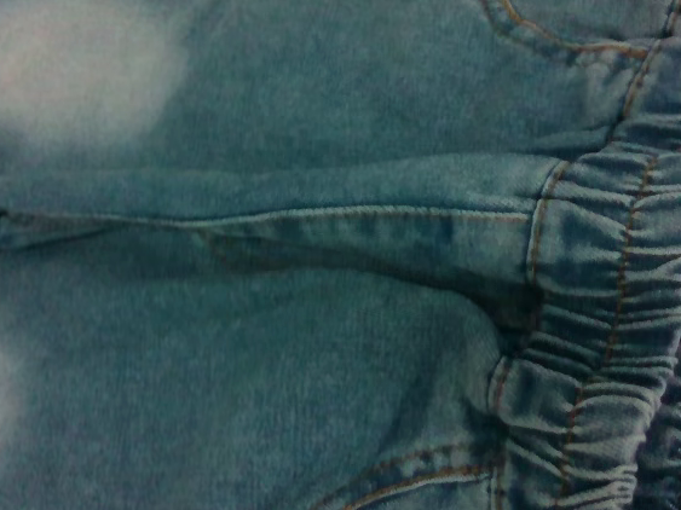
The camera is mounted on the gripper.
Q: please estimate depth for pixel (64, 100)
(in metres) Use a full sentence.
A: The range from the camera to pixel (64, 100) is 0.356 metres.
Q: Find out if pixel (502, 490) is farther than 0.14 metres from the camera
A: yes
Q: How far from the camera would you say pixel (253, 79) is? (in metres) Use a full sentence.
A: In this image, the depth of pixel (253, 79) is roughly 0.319 metres.
